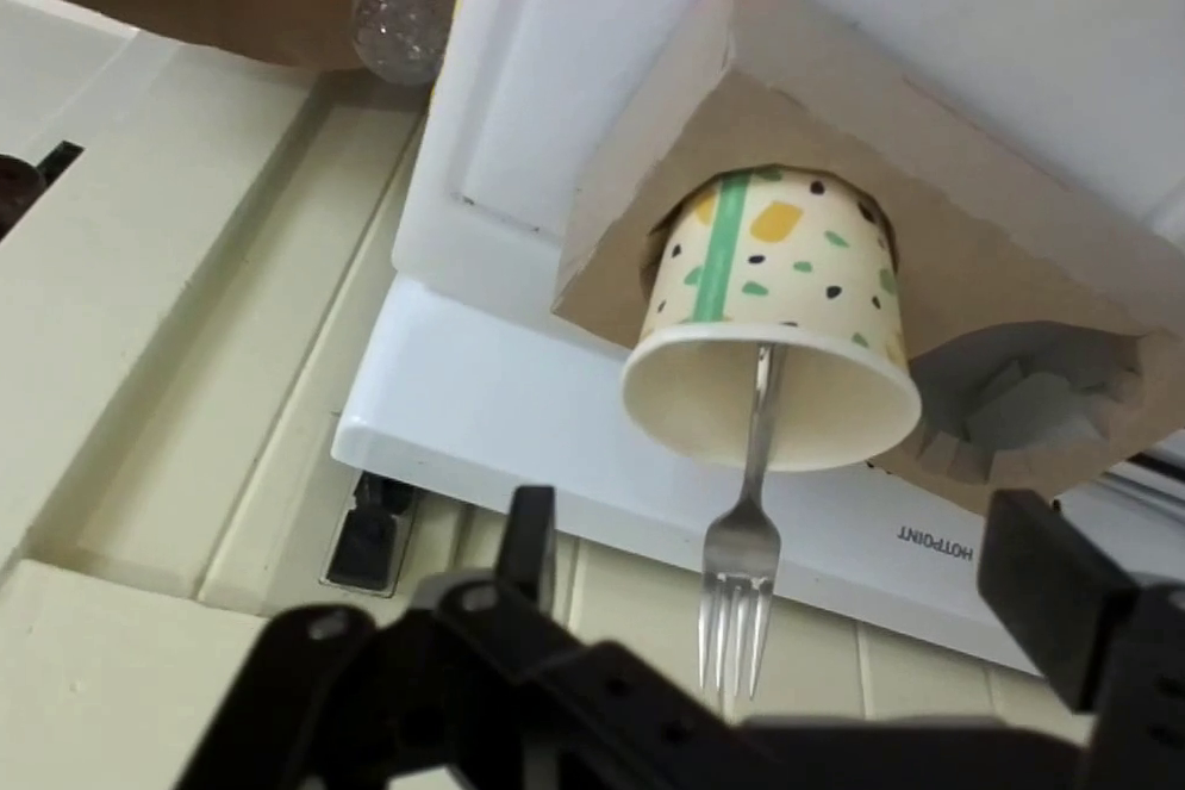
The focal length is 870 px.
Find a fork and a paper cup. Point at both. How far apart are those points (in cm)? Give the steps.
Fork: pixel (742, 540), depth ≈ 29.3 cm
Paper cup: pixel (779, 266), depth ≈ 24.4 cm
Gap across the image ≈ 8.3 cm
Depth gap = 29.3 - 24.4 = 4.9 cm
Straight-line distance = √(gap across the image² + depth gap²) = √(8.3² + 4.9²) = 9.6 cm
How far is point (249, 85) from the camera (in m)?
0.579
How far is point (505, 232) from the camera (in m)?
0.380
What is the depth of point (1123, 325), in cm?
28.6
